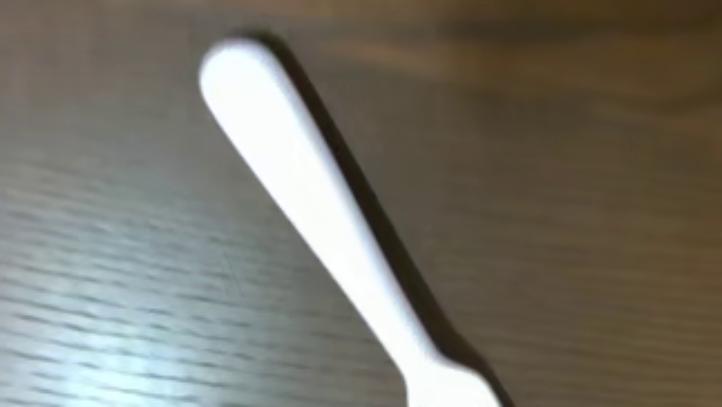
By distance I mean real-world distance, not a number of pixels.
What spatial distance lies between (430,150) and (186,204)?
0.228 feet

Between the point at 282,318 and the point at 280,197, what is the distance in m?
0.036

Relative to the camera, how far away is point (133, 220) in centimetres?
21.0

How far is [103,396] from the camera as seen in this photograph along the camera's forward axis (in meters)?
0.220

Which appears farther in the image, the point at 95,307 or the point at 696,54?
the point at 95,307

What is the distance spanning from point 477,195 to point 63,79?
0.377 feet

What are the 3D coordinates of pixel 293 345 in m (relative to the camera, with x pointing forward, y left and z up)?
(0.214, 0.019, -0.042)

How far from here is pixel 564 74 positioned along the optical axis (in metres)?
0.196

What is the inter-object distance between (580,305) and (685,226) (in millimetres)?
38

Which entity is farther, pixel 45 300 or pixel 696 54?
pixel 45 300

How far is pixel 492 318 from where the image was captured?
0.210 metres

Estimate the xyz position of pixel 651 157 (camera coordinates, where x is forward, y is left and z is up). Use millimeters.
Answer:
(199, -82, 13)

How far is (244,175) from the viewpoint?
0.674 feet

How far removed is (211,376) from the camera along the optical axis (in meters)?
0.218

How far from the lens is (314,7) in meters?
0.196

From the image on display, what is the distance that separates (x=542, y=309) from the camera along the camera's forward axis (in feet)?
0.686

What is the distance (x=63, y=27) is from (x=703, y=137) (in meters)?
0.174

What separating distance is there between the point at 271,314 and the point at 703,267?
0.127 m

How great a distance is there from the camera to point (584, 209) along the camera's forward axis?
0.203 meters

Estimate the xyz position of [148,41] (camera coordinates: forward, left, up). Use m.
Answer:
(0.200, 0.055, 0.042)
